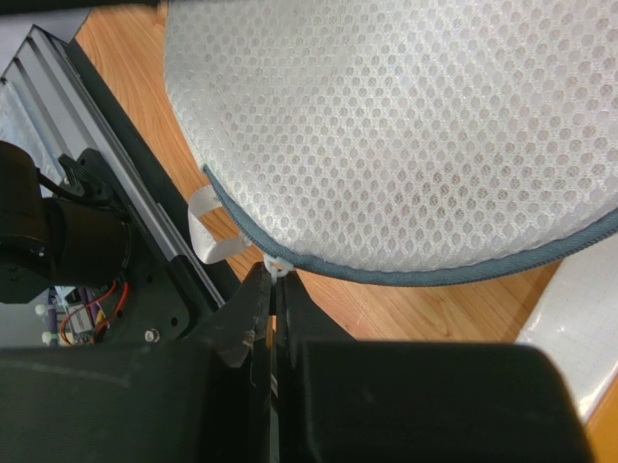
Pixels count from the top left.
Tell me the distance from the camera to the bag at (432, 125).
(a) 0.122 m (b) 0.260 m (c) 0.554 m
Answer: (a)
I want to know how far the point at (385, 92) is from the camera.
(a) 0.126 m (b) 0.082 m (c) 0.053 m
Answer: (a)
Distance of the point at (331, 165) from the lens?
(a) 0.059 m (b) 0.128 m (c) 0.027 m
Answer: (b)
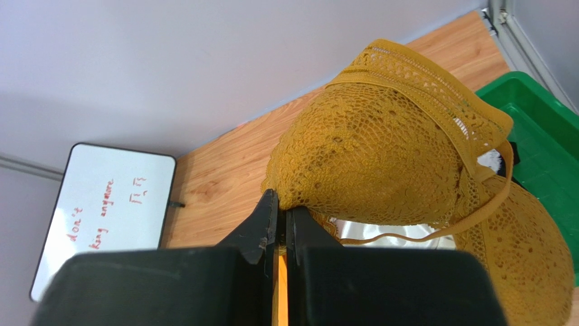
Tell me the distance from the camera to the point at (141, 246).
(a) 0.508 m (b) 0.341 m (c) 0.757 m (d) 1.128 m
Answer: (c)
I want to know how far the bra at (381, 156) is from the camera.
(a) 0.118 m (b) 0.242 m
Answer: (a)
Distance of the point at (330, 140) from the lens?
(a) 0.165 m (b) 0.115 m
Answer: (b)
